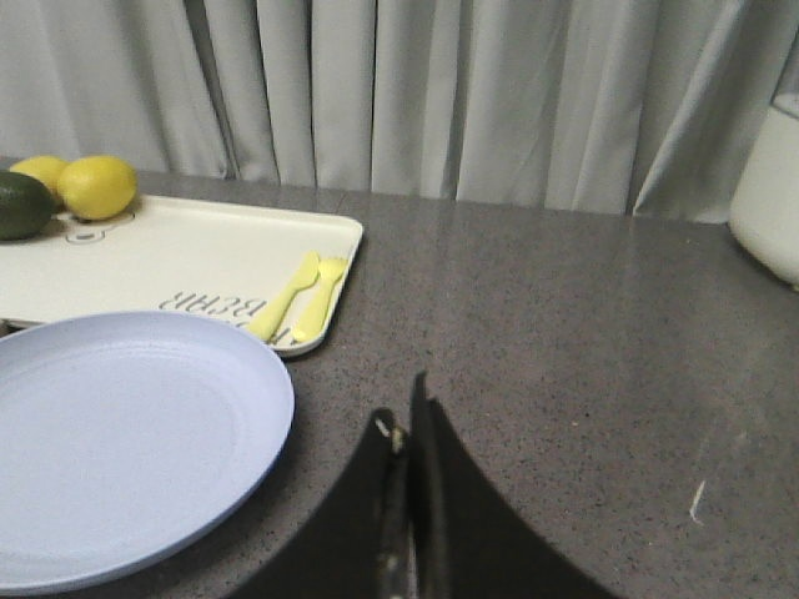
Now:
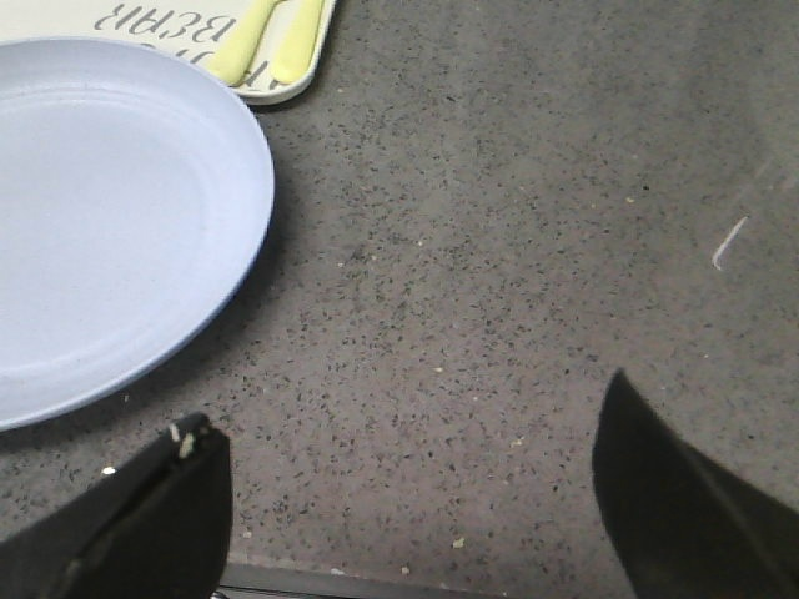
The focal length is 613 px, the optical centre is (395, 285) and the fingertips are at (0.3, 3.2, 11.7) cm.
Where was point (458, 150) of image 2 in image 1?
[436, 387]
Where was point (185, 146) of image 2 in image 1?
[224, 385]
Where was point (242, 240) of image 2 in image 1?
[264, 451]
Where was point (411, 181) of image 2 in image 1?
[399, 409]
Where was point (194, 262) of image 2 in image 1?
[224, 468]
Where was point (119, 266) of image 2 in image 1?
[164, 472]
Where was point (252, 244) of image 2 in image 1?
[271, 453]
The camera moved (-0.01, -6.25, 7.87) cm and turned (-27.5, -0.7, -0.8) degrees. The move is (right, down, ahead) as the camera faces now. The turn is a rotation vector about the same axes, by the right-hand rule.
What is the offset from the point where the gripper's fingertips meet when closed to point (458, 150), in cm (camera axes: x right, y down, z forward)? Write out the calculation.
Match in image 1: (436, 387)
Lens distortion: small
With the camera's turn undone = (436, 387) rotated by (27.5, 0.7, 0.8) degrees = (446, 86)
Disparity in y = 86 - 150 = -64 px
Pixels from centre = 86 - 285 = -199 px
Depth = (focal length * move down - pixels from centre * move ahead) / disparity = (613 * (-6.25) - (-199) * 7.87) / (-64) = (-3831.25 - (-1566.13)) / (-64) = -2265.12 / (-64) = 35.4 cm
Right of the camera = (x - centre x) * depth / focal length = (458 - 395) * 35.4 / 613 = 3.6 cm
Down from the camera = (y - centre y) * depth / focal length = (150 - 285) * 35.4 / 613 = -7.8 cm
Offset = (right, down, depth) - fingertips = (3.6, -7.8, 35.4) - (0.3, 3.2, 11.7) = (3.3, -11.0, 23.7) cm
Between the fingers? no
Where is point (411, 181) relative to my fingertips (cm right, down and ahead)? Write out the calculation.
Match in image 1: (399, 409)
Lens distortion: small
With the camera's turn undone = (399, 409) rotated by (27.5, 0.7, 0.8) degrees = (407, 109)
Disparity in y = 109 - 181 = -72 px
Pixels from centre = 109 - 285 = -176 px
Depth = (focal length * move down - pixels from centre * move ahead) / disparity = (613 * (-6.25) - (-176) * 7.87) / (-72) = (-3831.25 - (-1385.12)) / (-72) = -2446.13 / (-72) = 34.0 cm
Right of the camera = (x - centre x) * depth / focal length = (411 - 395) * 34.0 / 613 = 0.9 cm
Down from the camera = (y - centre y) * depth / focal length = (181 - 285) * 34.0 / 613 = -5.8 cm
Offset = (right, down, depth) - fingertips = (0.9, -5.8, 34.0) - (0.3, 3.2, 11.7) = (0.6, -9.0, 22.3) cm
Between the fingers? no
